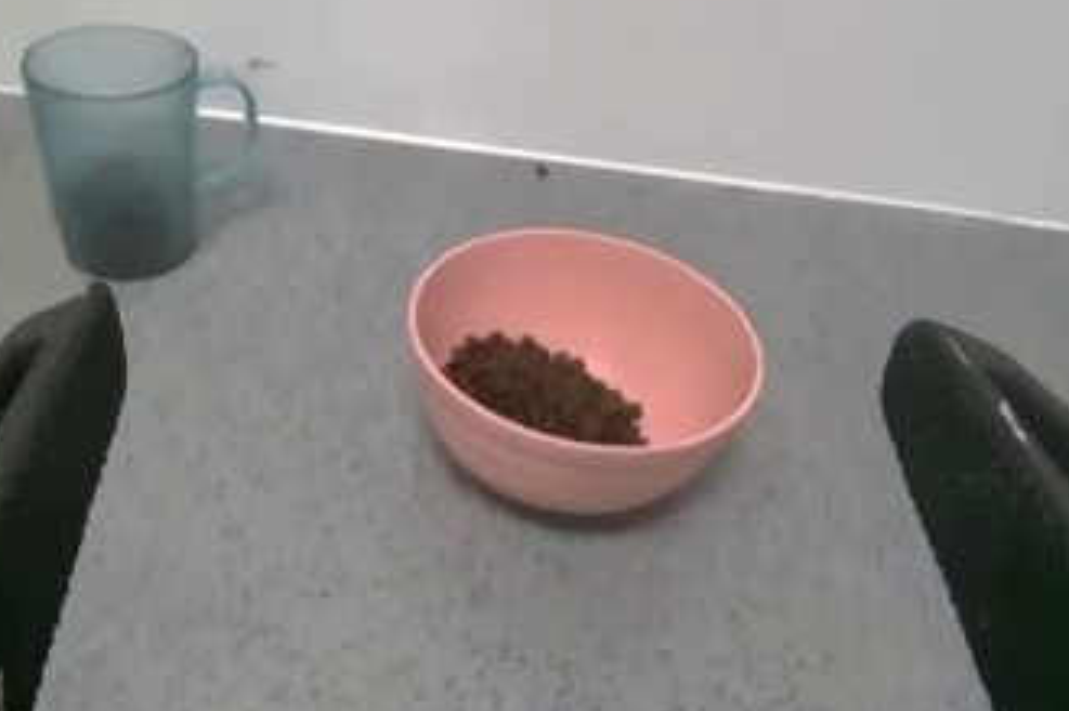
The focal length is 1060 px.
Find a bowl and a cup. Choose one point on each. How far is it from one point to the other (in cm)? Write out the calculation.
Bowl: at (631, 469), depth ~ 39.3 cm
Cup: at (112, 150), depth ~ 50.6 cm
Offset across the image ~ 26.8 cm
Depth offset = 50.6 - 39.3 = 11.3 cm
Distance = sqrt(offset across the image**2 + depth offset**2) = sqrt(26.8**2 + 11.3**2) = 29.1 cm
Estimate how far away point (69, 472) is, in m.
0.106
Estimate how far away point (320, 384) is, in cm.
50.7
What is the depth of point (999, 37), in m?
0.621
